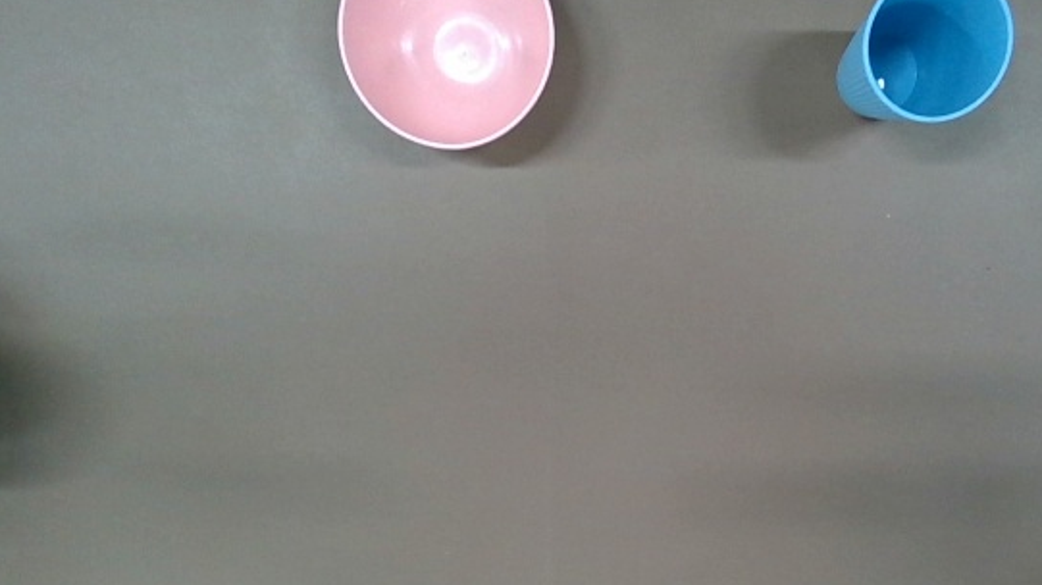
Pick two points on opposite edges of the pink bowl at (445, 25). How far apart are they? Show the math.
True size ≈ 13.5 cm
Edges: (339, 33), (553, 33)
Size in the image = 553 − 339 = 214 px
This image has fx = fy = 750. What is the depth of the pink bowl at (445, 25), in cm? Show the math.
Depth = focal length × true size / size in the image = 750 × 13.5 / 214 = 47.3 cm
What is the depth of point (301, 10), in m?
0.507
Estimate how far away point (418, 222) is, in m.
0.537
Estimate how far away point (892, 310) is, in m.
0.545
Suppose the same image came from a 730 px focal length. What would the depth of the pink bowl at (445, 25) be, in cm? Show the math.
Depth = focal length × true size / size in the image = 730 × 13.5 / 214 = 46.1 cm
